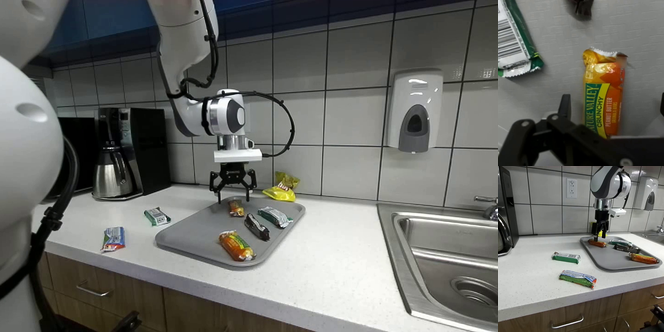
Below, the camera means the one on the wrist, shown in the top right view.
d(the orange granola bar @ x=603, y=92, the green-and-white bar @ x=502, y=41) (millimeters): 108
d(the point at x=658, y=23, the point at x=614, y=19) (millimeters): 46
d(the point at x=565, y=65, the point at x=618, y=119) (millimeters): 82
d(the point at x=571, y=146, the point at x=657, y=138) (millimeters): 48
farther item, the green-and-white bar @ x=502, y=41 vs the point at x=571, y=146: green-and-white bar @ x=502, y=41
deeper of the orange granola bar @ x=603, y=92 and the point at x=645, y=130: point at x=645, y=130
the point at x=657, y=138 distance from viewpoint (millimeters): 93
